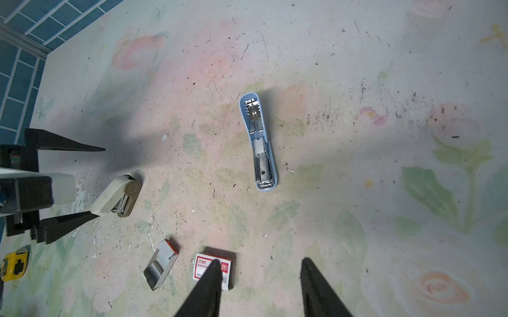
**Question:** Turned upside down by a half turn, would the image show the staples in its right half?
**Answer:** yes

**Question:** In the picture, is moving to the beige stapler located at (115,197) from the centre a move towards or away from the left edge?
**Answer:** towards

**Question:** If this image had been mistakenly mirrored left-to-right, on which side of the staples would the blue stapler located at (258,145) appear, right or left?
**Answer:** left

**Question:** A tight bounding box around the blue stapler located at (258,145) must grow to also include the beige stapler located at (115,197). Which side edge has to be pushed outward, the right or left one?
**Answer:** left

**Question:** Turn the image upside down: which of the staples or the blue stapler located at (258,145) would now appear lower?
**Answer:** the blue stapler

